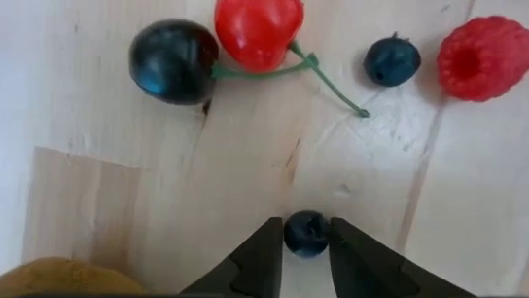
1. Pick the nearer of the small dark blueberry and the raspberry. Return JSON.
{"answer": "raspberry"}
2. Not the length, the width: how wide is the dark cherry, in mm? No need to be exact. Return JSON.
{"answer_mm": 23}
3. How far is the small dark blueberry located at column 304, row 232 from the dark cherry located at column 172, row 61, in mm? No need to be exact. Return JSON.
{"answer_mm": 64}
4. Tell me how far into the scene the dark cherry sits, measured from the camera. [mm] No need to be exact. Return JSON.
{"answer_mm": 84}
